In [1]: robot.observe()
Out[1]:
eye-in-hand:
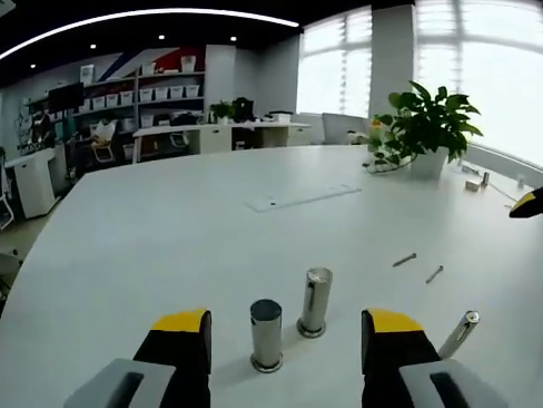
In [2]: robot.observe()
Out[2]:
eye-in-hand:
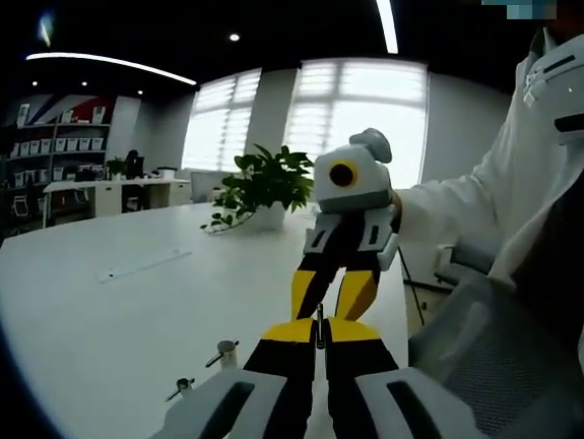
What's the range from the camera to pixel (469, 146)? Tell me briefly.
Around 1.69 meters.
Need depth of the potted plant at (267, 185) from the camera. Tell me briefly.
Depth: 0.85 meters.
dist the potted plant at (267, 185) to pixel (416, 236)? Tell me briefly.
0.66 meters or so.
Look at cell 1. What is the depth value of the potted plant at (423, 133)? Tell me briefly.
Roughly 0.68 meters.
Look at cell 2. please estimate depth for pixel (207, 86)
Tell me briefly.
Estimated at 3.53 meters.
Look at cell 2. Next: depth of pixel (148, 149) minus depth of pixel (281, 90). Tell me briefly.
Just about 1.67 meters.
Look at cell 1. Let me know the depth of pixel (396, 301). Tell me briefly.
About 0.21 meters from the camera.
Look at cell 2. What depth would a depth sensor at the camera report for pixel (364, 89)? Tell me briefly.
Estimated at 2.23 meters.
